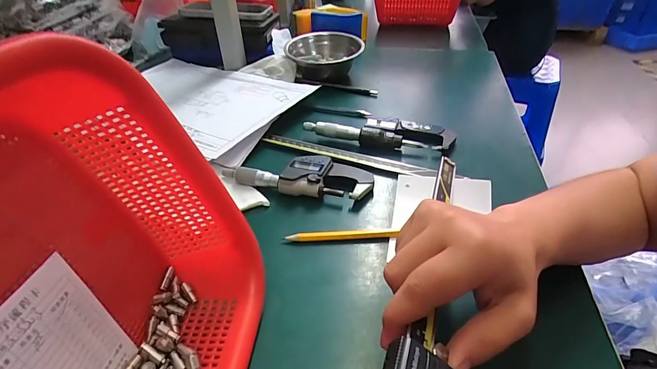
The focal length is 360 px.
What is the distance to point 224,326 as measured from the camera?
0.822ft

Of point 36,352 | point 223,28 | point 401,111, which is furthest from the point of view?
point 401,111

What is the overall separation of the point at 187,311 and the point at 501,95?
1255 mm

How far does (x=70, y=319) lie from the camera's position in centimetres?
19.3

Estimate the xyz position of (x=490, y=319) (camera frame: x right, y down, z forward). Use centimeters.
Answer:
(8.5, 7.1, 18.7)

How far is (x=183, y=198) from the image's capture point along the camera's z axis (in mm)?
243

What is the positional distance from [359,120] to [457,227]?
1.039 ft

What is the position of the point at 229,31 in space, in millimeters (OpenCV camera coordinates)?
(-151, -234, 543)

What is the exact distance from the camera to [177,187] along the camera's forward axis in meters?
0.238

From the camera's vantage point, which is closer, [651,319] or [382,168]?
[382,168]

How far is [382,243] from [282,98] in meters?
0.265

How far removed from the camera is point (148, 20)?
614 millimetres

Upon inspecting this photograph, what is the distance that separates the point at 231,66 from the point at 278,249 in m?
0.385

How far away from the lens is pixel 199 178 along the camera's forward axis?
23.4 cm

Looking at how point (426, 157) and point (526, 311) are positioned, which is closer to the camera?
point (526, 311)

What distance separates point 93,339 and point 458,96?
3.420ft

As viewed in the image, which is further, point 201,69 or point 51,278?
point 201,69

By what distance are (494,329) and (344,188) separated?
0.707 feet

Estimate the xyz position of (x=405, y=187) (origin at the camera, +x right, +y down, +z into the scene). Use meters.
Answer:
(0.079, 0.003, 0.364)

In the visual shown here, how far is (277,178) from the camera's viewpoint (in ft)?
1.208

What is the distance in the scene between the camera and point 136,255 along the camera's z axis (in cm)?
26.0

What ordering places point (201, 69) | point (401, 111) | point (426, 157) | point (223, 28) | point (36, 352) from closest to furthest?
point (36, 352)
point (426, 157)
point (223, 28)
point (201, 69)
point (401, 111)

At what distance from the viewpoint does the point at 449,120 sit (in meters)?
1.121
